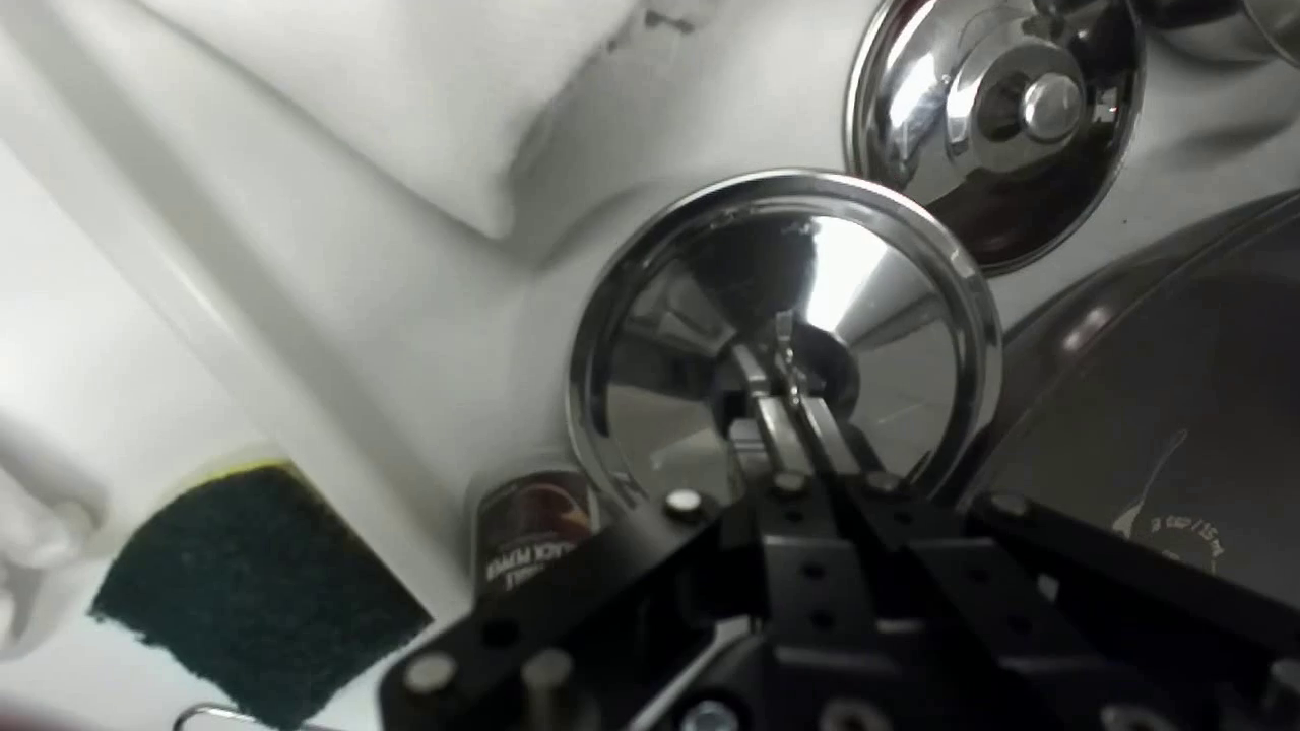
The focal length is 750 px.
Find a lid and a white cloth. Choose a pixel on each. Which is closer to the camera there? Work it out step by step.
Lid: at (796, 257), depth ≈ 17.3 cm
White cloth: at (427, 77), depth ≈ 14.7 cm
Depths: 14.7 < 17.3
Closer to the camera: white cloth
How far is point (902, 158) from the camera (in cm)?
19.4
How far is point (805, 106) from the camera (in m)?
0.193
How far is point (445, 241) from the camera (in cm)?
18.2
